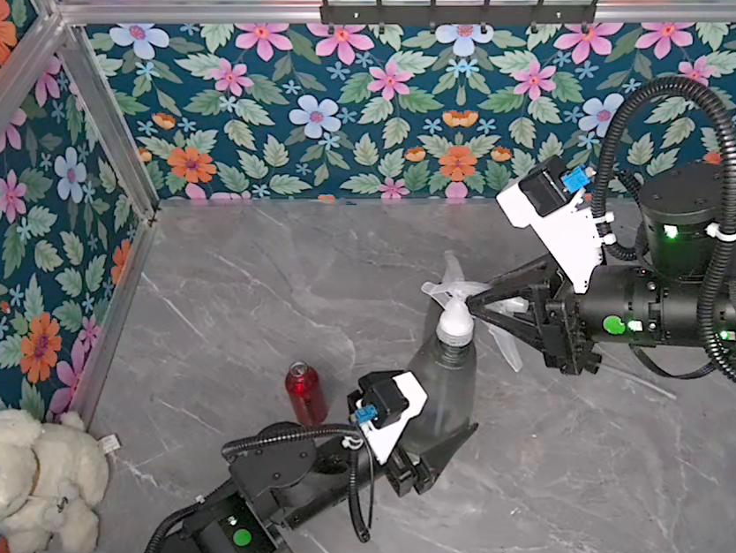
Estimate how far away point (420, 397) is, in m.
0.575
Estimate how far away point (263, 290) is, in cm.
110.7
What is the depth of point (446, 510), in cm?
87.1
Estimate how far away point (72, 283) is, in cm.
104.2
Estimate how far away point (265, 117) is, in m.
1.119
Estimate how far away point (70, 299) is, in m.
1.037
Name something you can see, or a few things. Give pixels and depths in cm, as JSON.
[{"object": "cream plush teddy bear", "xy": [32, 485], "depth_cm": 77.0}, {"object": "small red object", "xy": [304, 382], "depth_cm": 88.0}]
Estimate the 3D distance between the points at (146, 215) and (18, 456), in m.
0.597
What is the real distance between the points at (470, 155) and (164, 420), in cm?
67.3
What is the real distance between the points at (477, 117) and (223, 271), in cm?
52.2
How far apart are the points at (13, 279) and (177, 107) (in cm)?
38.3
